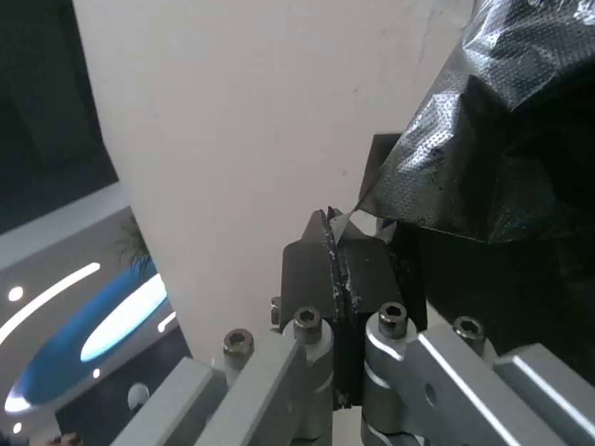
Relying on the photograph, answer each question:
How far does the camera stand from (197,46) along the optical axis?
1.998ft

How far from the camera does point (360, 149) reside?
36.9cm

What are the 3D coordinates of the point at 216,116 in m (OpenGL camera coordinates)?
(-0.152, 0.149, -0.646)

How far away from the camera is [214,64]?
581 mm

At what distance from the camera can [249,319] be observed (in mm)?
826

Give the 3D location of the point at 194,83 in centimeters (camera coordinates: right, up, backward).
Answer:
(-19.9, 20.2, -67.1)

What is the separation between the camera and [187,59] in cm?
66.5

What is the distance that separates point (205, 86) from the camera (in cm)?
63.7

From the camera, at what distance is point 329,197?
43.7cm

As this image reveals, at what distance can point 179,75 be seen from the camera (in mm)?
723

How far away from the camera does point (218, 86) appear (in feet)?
1.956

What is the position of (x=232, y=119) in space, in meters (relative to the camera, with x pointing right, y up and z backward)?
(-0.114, 0.134, -0.600)
